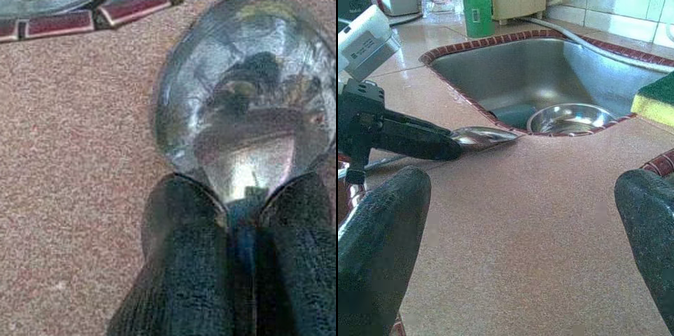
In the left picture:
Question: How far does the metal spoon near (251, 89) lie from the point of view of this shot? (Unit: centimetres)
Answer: Looks like 10.7 cm.

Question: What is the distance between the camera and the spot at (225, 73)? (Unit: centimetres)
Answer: I'd estimate 10.9 cm.

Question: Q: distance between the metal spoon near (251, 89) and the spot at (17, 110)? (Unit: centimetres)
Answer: They're about 5.5 cm apart.

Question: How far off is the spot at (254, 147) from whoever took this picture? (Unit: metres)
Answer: It's 0.105 m away.

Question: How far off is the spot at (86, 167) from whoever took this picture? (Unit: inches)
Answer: Approximately 4.5 in.

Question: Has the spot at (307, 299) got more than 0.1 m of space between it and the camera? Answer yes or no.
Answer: No.

